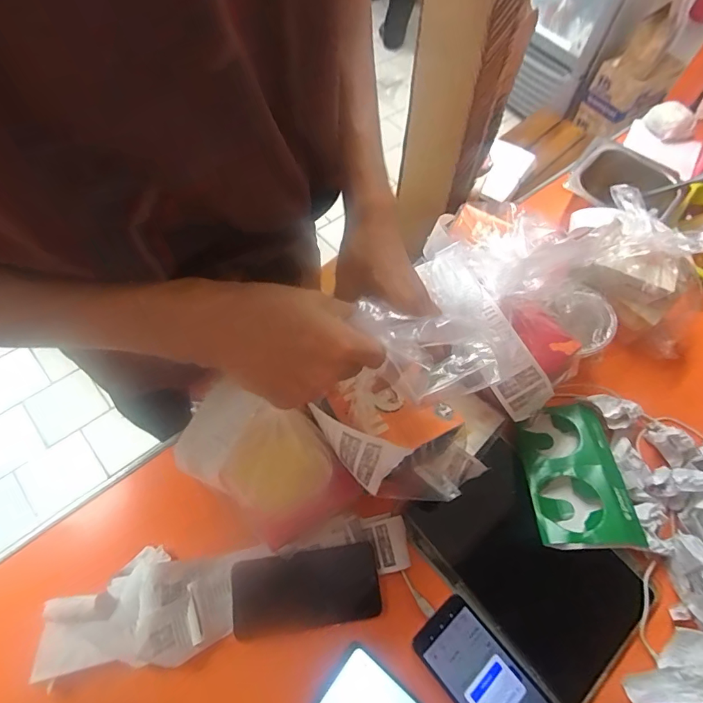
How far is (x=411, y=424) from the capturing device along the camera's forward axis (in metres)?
0.40

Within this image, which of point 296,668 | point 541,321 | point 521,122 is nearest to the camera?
point 296,668

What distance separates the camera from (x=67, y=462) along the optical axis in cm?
124.1

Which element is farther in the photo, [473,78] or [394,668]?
[473,78]

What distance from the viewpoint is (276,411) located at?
0.36 metres

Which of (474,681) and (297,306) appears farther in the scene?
(474,681)

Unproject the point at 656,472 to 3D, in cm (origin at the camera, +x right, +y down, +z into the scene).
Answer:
(38.2, 15.1, 53.3)

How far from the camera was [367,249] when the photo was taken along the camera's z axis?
1.174 ft

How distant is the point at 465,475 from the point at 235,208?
37.0cm

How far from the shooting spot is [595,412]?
0.56 meters

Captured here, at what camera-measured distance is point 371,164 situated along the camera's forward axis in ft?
1.23

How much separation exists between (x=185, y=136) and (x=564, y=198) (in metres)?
0.70

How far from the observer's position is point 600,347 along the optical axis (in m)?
0.53

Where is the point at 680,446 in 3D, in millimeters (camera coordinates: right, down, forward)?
(421, 122, 544)

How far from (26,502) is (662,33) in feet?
8.25

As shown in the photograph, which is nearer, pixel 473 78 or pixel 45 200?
pixel 45 200

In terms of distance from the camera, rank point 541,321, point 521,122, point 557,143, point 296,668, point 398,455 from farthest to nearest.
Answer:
point 521,122
point 557,143
point 541,321
point 296,668
point 398,455

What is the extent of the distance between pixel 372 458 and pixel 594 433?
34.0 centimetres

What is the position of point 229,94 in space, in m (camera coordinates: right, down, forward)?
(-0.069, -0.145, 0.241)

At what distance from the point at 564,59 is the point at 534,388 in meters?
1.95

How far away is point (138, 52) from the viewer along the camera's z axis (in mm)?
201

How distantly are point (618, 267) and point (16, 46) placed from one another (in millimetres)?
634

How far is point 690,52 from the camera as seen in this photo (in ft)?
5.49
